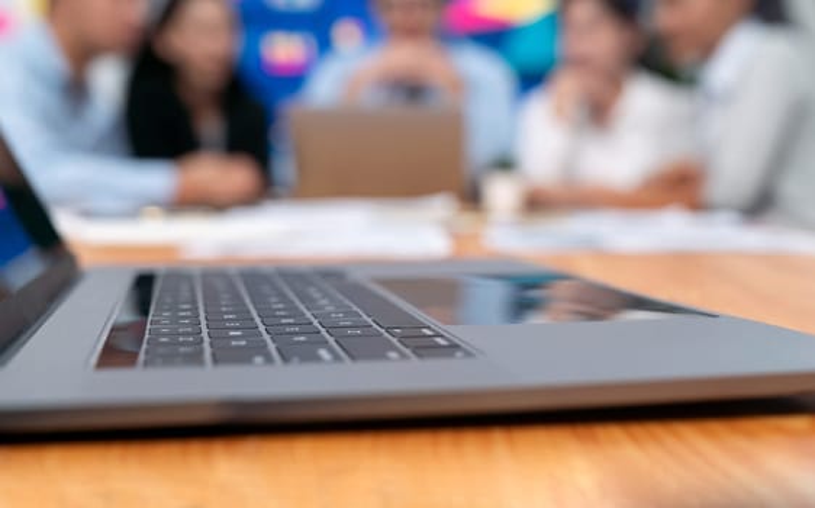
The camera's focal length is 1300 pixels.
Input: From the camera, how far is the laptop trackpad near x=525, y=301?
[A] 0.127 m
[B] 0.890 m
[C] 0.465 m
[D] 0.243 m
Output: [C] 0.465 m
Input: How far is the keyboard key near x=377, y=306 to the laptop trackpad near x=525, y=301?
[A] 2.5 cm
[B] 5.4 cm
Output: [B] 5.4 cm
